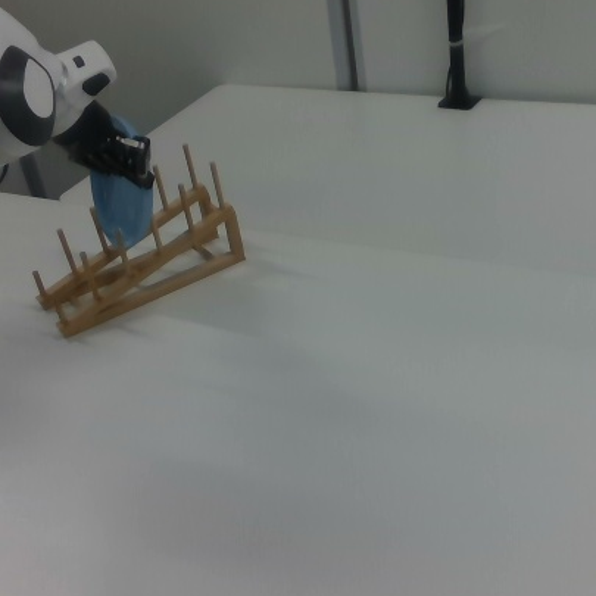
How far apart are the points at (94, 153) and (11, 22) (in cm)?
22.2
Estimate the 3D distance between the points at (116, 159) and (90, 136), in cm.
6.7
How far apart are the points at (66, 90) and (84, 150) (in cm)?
9.4
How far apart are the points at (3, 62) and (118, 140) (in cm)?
21.4
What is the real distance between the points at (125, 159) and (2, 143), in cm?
25.3
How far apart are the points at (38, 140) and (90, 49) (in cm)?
17.2
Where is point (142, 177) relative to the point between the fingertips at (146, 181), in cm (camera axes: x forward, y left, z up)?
-2.7, 0.1, 0.3
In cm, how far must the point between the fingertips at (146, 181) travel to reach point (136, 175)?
3.6
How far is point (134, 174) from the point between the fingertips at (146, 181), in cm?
4.5
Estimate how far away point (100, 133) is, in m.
1.116
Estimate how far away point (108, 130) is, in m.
1.125
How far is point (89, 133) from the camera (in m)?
1.103
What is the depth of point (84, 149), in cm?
111.7
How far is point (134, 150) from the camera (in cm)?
115.6
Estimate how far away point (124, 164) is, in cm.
118.2
